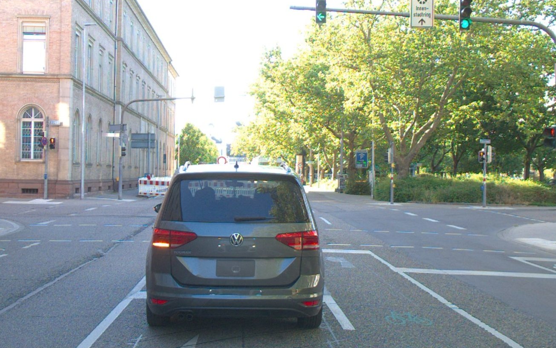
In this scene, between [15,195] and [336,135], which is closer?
[15,195]

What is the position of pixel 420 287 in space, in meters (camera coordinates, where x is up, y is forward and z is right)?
(-1.53, 9.88, 2.01)

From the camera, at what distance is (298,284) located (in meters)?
6.16

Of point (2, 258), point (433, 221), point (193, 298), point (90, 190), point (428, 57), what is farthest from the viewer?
point (90, 190)

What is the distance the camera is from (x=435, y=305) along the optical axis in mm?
8557

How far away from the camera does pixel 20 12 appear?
34.5 meters

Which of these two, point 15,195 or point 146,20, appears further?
point 146,20

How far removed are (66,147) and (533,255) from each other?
25.7 meters

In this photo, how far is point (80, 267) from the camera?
11202mm

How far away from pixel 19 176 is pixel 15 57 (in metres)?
5.79

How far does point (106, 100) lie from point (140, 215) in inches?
869

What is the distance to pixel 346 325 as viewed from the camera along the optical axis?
23.4 ft

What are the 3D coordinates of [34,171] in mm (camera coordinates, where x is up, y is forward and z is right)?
(126, 34580, -12399)

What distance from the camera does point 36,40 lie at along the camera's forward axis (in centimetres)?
3475

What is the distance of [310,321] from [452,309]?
252 cm

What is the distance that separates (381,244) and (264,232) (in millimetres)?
9805

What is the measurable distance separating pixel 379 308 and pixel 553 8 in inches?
1411

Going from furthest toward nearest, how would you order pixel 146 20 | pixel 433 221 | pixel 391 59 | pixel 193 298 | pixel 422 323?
pixel 146 20 → pixel 391 59 → pixel 433 221 → pixel 422 323 → pixel 193 298

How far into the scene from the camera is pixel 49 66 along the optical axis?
113 ft

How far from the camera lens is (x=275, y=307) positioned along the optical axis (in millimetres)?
5995

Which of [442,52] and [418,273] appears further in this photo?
[442,52]

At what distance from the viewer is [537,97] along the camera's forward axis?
39.5m

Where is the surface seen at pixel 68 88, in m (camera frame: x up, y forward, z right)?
(4.15, 34.58, -10.69)
